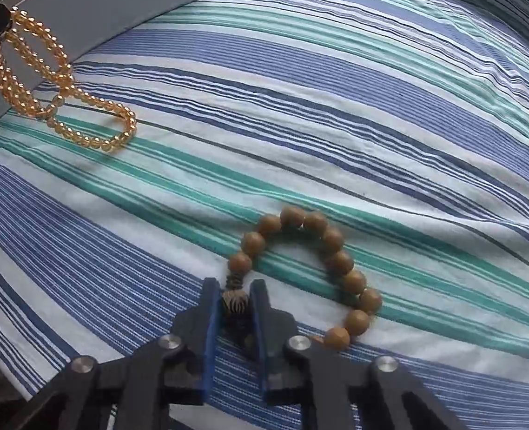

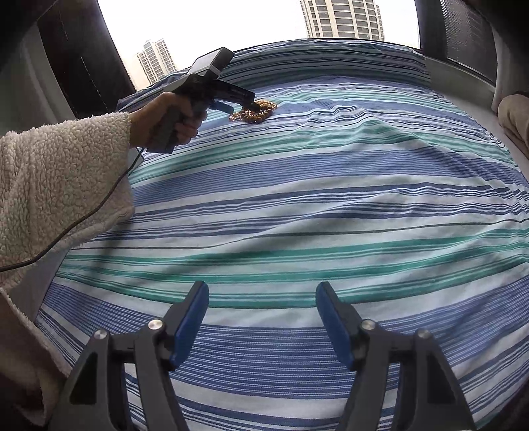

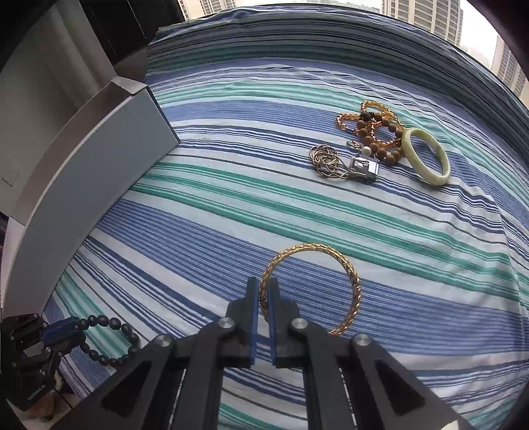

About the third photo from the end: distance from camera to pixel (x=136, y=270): 13cm
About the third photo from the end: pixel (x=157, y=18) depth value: 26cm
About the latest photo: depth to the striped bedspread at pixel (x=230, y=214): 19cm
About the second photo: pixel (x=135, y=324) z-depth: 16cm
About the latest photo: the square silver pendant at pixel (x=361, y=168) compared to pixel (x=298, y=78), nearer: The square silver pendant at pixel (x=361, y=168)
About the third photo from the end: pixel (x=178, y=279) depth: 13cm
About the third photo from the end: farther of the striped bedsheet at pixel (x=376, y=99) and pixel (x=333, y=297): The striped bedsheet at pixel (x=376, y=99)
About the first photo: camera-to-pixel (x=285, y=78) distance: 20cm
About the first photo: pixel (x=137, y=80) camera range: 20cm
